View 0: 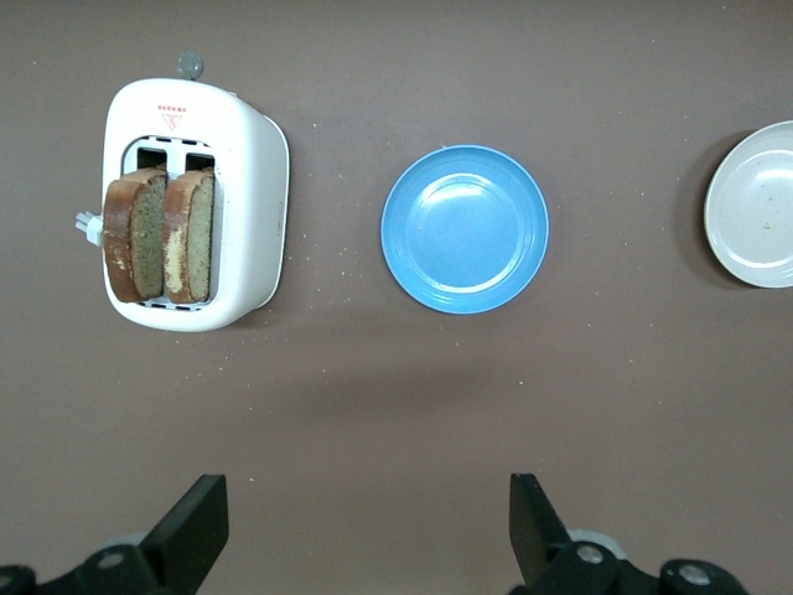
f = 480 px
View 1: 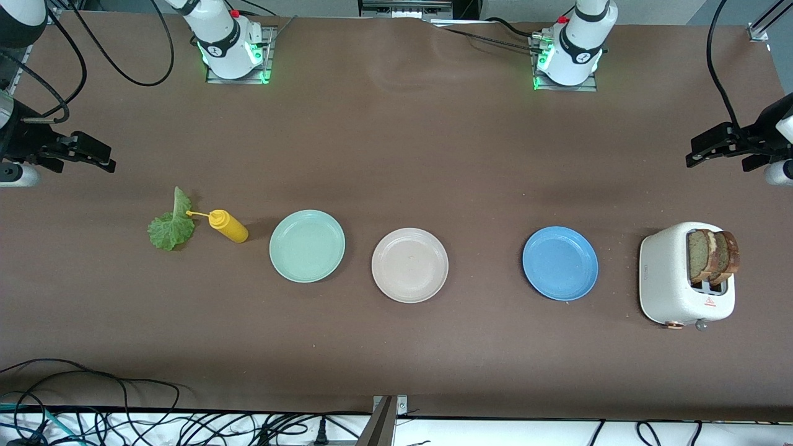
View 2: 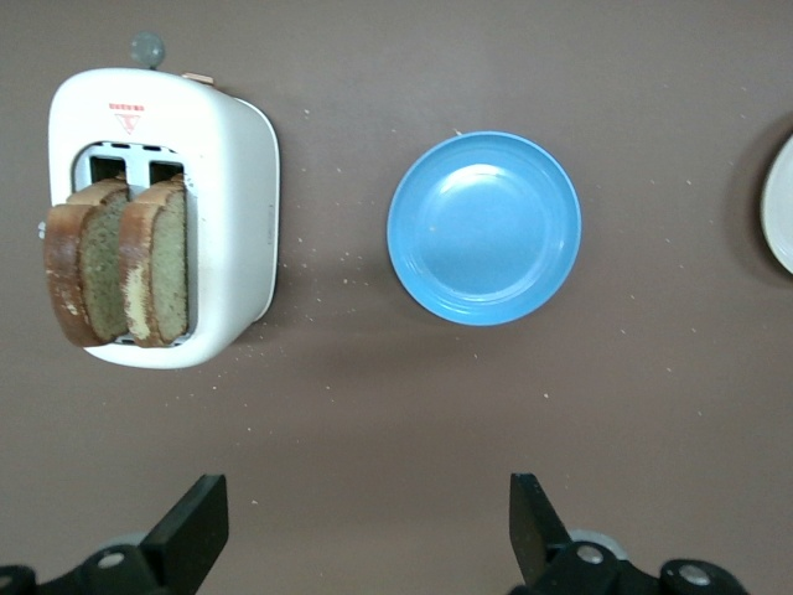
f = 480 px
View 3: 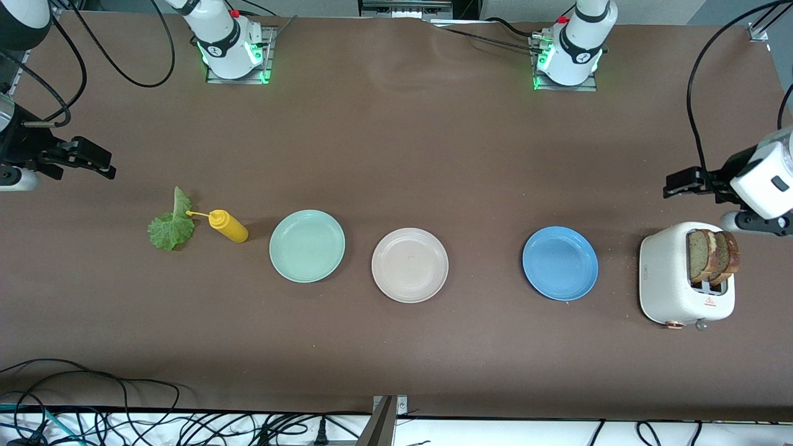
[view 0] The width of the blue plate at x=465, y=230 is 20.0cm.
